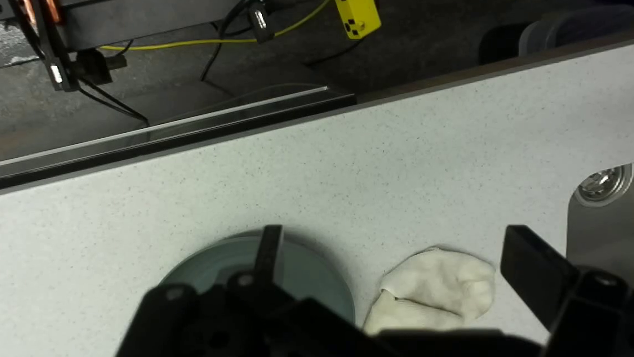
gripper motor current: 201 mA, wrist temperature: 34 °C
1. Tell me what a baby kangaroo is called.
A baby kangaroo is called a joey.
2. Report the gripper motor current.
The gripper motor current is 201 mA.
3. If you measured straight from point column 609, row 84 to the towel at column 438, row 282 with a ruler, what would you get? A rough figure will do. Tell me briefly.
They're about 31 centimeters apart.
4. What distance is point column 390, row 270 from the camera at? A rough figure will do. Tell me briefly.
Close to 53 centimeters.
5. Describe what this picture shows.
A black gripper is held over a pale speckled countertop with a round grey-green dish, a crumpled off-white cloth and part of a metal sink, with cables on the floor beyond.
6. Give the depth of the towel at column 438, row 282 relative to the camera. A rough figure will do. Tell me briefly.
It's about 53 centimeters away.
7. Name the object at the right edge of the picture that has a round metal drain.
It is a metal sink.
8. Please report the distance between the lens and the plate at column 316, row 275. A rough figure will do. Tell me briefly.
50 centimeters from the camera.
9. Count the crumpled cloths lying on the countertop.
There is one crumpled cloth.
